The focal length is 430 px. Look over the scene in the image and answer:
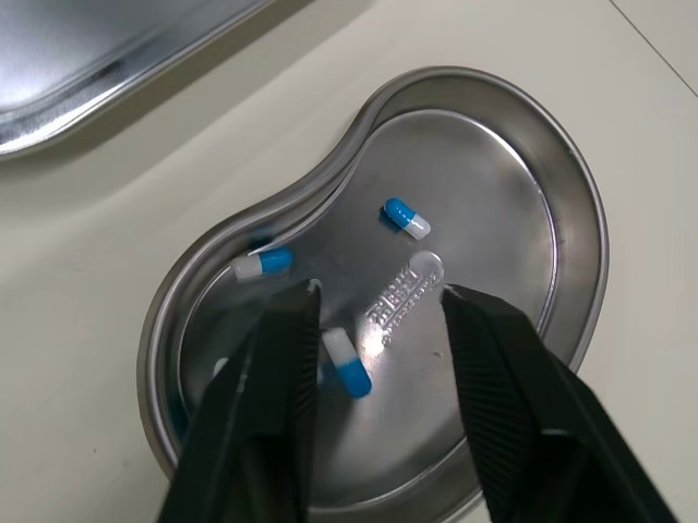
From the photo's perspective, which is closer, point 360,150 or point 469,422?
point 469,422

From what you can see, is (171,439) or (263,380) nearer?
(263,380)

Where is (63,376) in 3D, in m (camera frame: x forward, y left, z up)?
(0.122, 0.082, -0.032)

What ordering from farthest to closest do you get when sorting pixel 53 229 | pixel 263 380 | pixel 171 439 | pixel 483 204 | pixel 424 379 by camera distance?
1. pixel 483 204
2. pixel 424 379
3. pixel 53 229
4. pixel 171 439
5. pixel 263 380

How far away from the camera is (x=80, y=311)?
0.126 meters

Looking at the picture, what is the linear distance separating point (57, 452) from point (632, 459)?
0.137m

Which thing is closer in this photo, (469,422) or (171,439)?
(469,422)

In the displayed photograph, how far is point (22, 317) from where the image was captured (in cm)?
12.2

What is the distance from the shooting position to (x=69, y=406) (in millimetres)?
120

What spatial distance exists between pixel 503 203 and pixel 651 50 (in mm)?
152

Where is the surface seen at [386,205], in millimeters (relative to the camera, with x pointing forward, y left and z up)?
(157, -15, 22)

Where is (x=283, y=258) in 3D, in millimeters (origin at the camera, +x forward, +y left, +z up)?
(140, 21, 2)

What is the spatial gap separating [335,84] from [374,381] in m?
0.115

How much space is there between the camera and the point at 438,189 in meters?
0.169

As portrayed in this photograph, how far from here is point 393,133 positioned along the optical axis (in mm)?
161

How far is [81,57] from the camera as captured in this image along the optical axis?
0.145 m

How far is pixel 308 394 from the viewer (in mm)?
73

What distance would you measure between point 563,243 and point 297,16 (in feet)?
0.458

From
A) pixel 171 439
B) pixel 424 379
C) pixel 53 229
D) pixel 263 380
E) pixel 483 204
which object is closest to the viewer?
pixel 263 380

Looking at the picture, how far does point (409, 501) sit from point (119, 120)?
15.6 centimetres

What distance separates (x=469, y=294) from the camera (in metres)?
0.091

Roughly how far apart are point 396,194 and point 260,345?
10.7 cm

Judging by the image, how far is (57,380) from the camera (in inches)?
4.77
